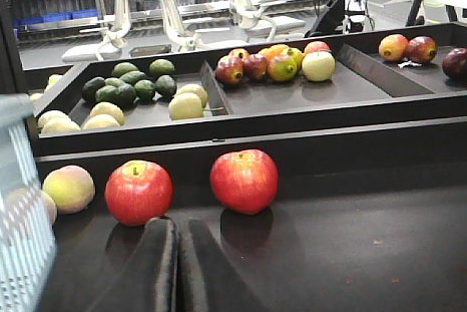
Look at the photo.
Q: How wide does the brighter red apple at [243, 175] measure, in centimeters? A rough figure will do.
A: 9
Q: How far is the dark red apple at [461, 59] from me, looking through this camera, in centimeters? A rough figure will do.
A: 114
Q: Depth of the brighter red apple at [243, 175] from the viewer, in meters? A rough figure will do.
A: 0.68
